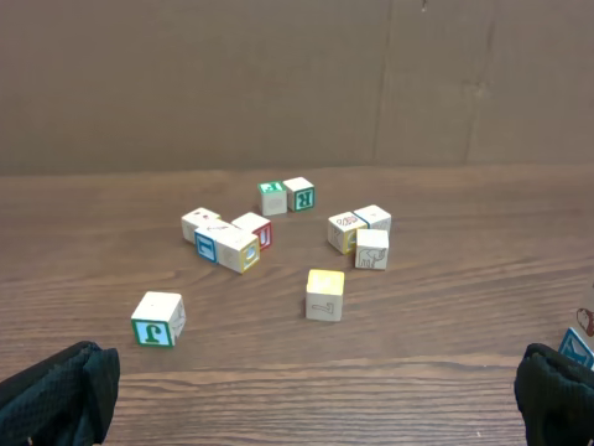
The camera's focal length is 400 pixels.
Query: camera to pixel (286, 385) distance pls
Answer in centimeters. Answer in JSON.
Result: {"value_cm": 28.4}
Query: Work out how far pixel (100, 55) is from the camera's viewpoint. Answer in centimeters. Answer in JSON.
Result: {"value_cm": 56.0}
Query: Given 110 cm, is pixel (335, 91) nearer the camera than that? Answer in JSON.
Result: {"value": true}
